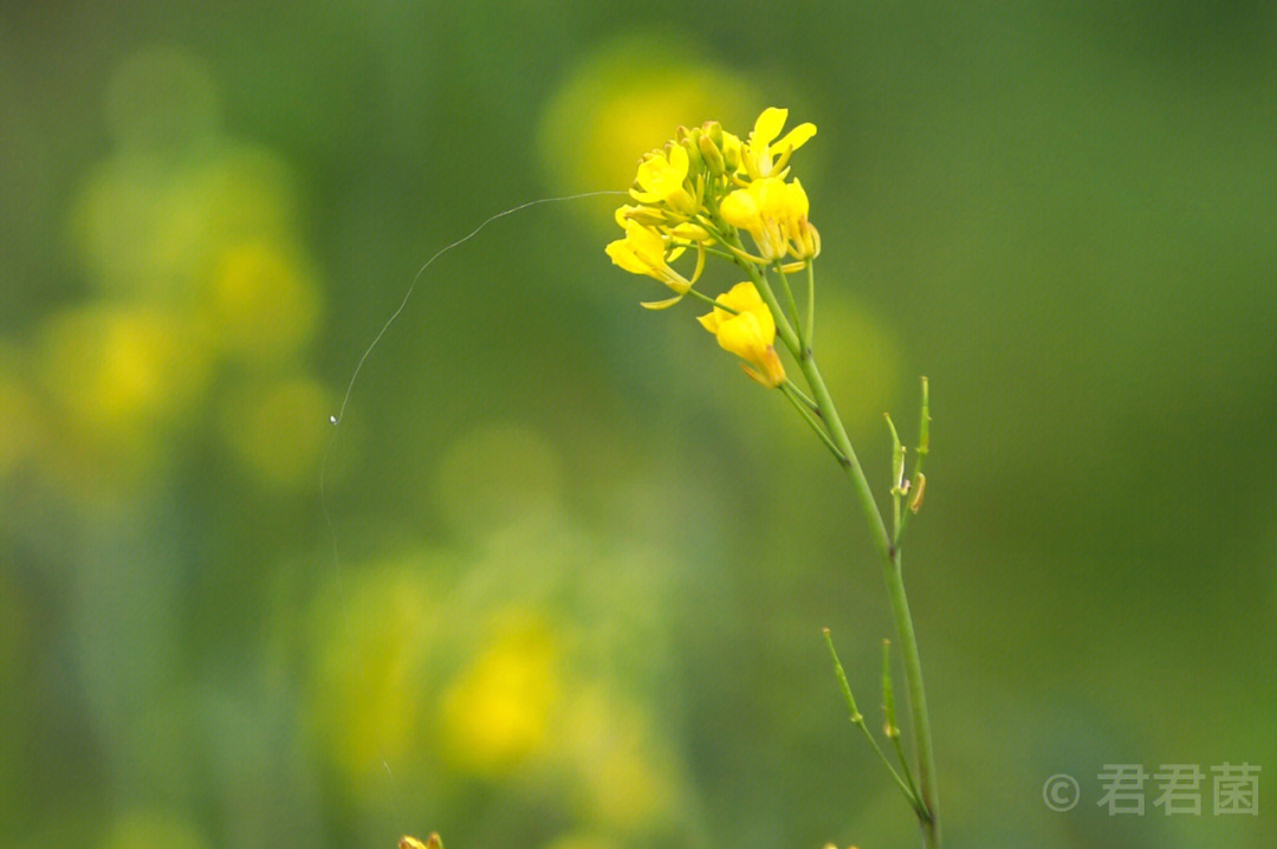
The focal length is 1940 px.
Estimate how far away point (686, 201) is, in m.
0.222
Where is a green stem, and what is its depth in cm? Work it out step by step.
Location: (915, 700)
Endpoints: (893, 551), (937, 846)
Size in the image = sqrt((937 - 893)^2 + (846 - 551)^2) = 298 px
Real size ≈ 3.1 cm
Depth = focal length * real size / size in the image = 1940 * 3.1 / 298 = 20.2 cm
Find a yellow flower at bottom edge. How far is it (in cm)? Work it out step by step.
Location: (747, 332)
Endpoints: (725, 292), (777, 386)
Size in the image = sqrt((777 - 725)^2 + (386 - 292)^2) = 107 px
Real size ≈ 1.2 cm
Depth = focal length * real size / size in the image = 1940 * 1.2 / 107 = 21.8 cm
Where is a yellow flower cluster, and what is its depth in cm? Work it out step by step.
Location: (717, 220)
Endpoints: (712, 123), (754, 378)
Size in the image = sqrt((754 - 712)^2 + (378 - 123)^2) = 258 px
Real size ≈ 3.0 cm
Depth = focal length * real size / size in the image = 1940 * 3.0 / 258 = 22.6 cm
